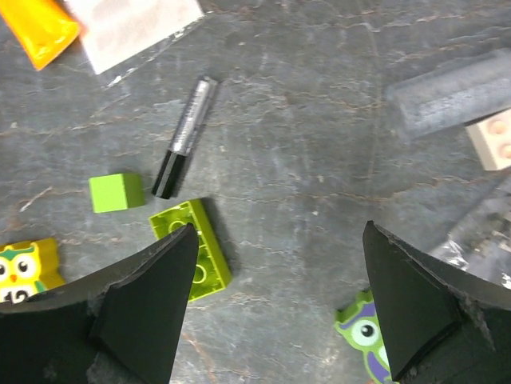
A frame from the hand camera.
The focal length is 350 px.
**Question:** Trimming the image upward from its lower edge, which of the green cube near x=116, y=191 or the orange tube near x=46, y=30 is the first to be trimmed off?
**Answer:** the green cube

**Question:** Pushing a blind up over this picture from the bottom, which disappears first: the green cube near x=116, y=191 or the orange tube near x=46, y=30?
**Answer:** the green cube

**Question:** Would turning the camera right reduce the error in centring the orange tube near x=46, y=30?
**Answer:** no

